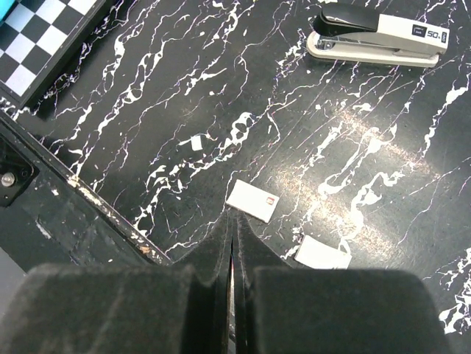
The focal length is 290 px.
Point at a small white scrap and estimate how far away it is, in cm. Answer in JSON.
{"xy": [247, 198], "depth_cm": 33.0}
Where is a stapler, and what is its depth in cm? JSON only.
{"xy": [350, 32], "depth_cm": 31.6}
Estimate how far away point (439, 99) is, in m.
0.334
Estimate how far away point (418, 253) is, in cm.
31.0
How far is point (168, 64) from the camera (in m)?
0.394
